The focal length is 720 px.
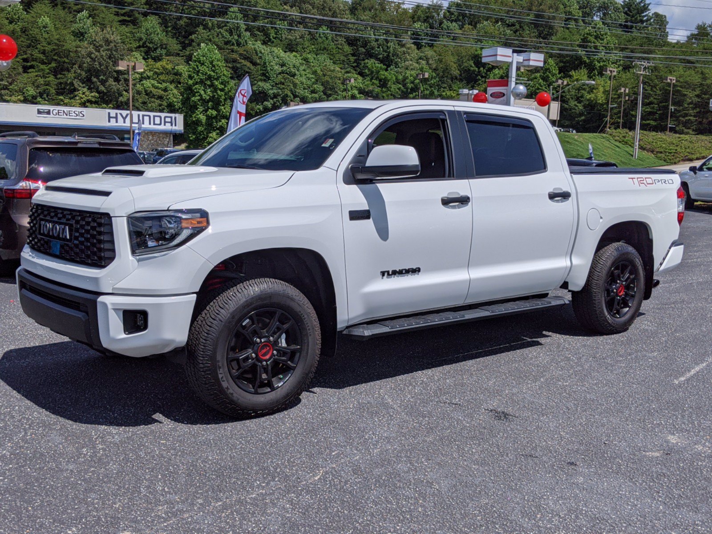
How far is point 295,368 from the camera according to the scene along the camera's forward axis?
14.7 feet

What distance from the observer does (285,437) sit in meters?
4.12

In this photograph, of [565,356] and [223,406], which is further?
[565,356]

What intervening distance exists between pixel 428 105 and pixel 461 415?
2263mm

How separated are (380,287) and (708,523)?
2.34 meters

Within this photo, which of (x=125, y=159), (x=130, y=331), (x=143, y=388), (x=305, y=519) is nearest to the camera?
(x=305, y=519)

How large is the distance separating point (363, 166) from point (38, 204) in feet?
6.92

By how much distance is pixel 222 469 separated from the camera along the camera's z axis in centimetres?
369

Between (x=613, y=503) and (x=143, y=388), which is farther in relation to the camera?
(x=143, y=388)

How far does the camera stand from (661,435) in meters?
4.29

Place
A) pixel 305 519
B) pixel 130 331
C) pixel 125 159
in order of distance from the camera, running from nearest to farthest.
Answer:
pixel 305 519, pixel 130 331, pixel 125 159

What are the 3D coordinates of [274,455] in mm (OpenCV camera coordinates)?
(-435, 1006, 3877)

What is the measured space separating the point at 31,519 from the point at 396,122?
3374mm

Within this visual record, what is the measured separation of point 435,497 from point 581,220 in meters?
3.34

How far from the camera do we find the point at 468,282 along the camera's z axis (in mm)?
5270

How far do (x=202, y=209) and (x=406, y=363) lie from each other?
2.30 m

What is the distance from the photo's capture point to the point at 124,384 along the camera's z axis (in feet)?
16.2

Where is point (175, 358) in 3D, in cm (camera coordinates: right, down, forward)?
(-106, 53, 424)

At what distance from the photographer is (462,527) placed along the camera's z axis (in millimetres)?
3178

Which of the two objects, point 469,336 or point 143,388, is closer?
point 143,388

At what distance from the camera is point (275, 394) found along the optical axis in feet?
14.4

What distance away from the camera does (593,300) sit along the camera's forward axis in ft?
20.7

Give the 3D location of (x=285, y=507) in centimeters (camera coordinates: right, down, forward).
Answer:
(-32, 110, 331)
